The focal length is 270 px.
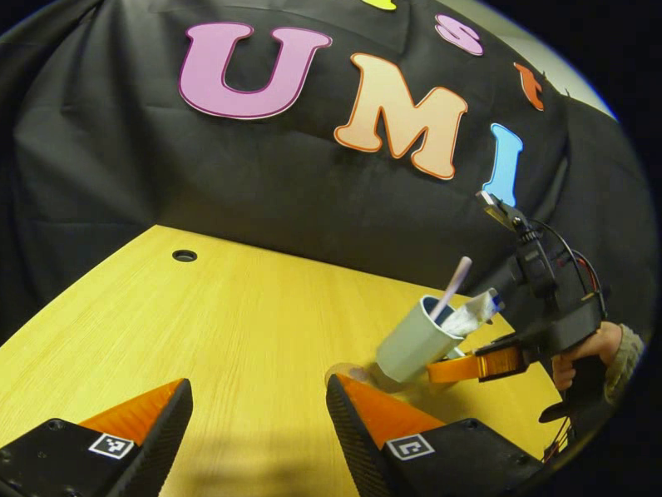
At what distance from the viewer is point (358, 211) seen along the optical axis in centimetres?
63.6

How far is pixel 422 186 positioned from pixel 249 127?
43.3cm

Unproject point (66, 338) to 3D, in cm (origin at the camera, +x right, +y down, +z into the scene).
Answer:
(-31.6, 12.2, 18.5)

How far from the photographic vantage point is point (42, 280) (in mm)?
413

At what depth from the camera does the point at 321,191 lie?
59.8 centimetres

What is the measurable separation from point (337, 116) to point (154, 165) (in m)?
0.428

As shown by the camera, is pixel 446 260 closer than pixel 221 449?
No

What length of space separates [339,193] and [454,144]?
35.7 centimetres

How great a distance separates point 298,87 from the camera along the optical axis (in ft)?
1.529

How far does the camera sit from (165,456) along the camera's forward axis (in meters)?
0.060

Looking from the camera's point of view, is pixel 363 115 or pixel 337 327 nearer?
pixel 337 327

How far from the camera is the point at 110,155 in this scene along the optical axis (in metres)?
0.410

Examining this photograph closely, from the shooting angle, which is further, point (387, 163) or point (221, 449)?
point (387, 163)

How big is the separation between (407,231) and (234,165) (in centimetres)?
45.7

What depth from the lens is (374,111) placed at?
20.87 inches

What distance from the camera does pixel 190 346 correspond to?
28.0 cm

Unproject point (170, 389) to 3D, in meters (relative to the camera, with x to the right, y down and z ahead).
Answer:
(-0.077, 0.082, 0.099)

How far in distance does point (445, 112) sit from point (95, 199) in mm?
888

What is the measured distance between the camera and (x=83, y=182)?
0.395 m

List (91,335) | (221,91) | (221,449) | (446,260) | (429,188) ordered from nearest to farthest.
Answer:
(221,449) < (91,335) < (221,91) < (429,188) < (446,260)

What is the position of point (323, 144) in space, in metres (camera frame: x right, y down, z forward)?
(-0.005, -0.258, 0.546)

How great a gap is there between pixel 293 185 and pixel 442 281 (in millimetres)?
549

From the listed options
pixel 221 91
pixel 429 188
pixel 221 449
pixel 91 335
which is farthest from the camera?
pixel 429 188
